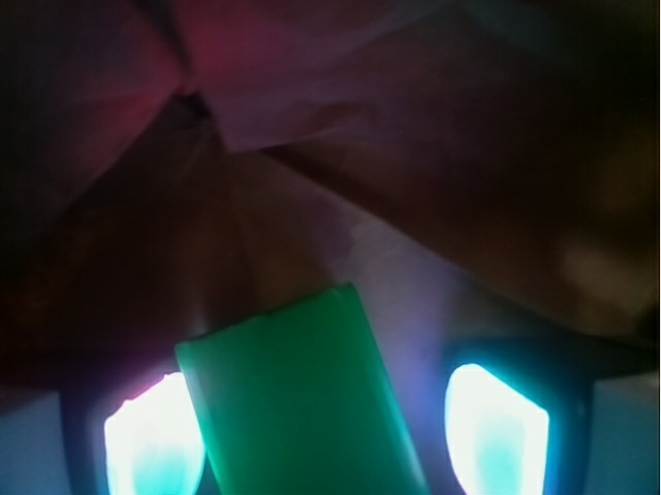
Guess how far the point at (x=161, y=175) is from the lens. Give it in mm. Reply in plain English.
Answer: Looking through the camera, the point at (x=161, y=175) is about 103 mm away.
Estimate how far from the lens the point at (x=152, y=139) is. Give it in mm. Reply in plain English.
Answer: Seen from the camera, the point at (x=152, y=139) lies at a depth of 102 mm.
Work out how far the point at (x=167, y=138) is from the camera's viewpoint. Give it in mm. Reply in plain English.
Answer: From where the picture was taken, the point at (x=167, y=138) is about 102 mm away.
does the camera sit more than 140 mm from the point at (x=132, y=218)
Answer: no
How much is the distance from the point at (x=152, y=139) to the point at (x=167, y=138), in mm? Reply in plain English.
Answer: The distance separating the point at (x=152, y=139) and the point at (x=167, y=138) is roughly 5 mm.
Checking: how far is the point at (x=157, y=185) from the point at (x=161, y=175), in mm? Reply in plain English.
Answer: The point at (x=157, y=185) and the point at (x=161, y=175) are 3 mm apart.
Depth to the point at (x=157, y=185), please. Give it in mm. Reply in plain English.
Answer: The range from the camera to the point at (x=157, y=185) is 103 mm.
